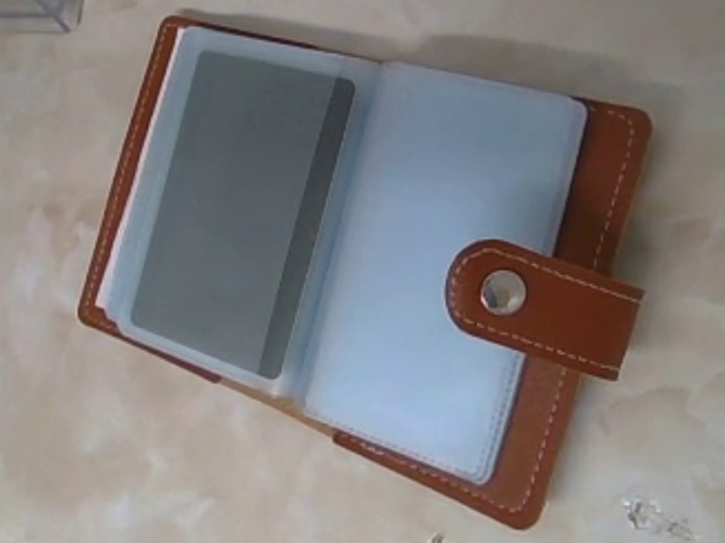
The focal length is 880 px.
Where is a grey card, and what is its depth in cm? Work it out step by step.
Pixel: (238, 209)
Edges: (203, 354), (278, 64)
Size in pixels = √((278 - 203)² + (354 - 64)²) = 300 px
Actual size ≈ 8.6 cm
Depth = focal length × actual size / size in pixels = 880 × 8.6 / 300 = 25.2 cm
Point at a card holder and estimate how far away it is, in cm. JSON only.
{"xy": [366, 264], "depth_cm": 22.9}
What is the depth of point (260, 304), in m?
0.244
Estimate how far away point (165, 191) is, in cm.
26.3
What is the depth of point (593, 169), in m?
0.204
